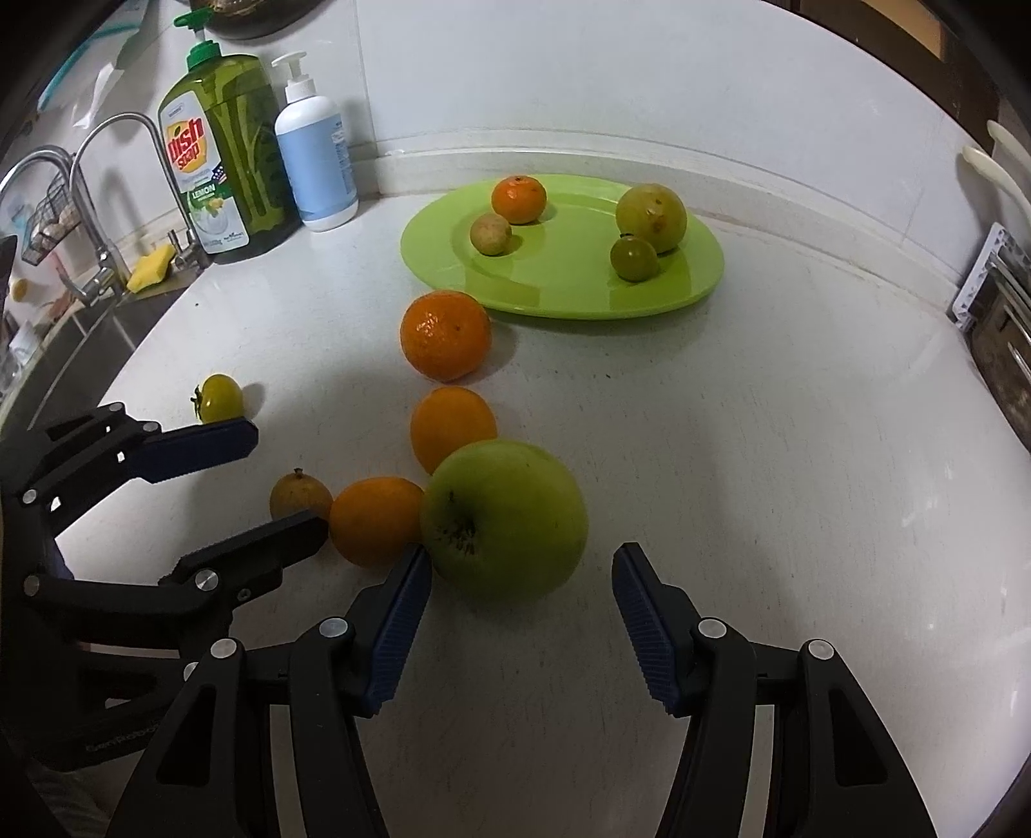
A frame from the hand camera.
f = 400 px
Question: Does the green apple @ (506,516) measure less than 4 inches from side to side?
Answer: Yep

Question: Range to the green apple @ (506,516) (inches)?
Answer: Approx. 3.9 inches

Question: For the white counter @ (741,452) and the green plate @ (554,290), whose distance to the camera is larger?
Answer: The green plate

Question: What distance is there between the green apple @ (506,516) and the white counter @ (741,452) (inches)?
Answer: Approx. 4.8 inches

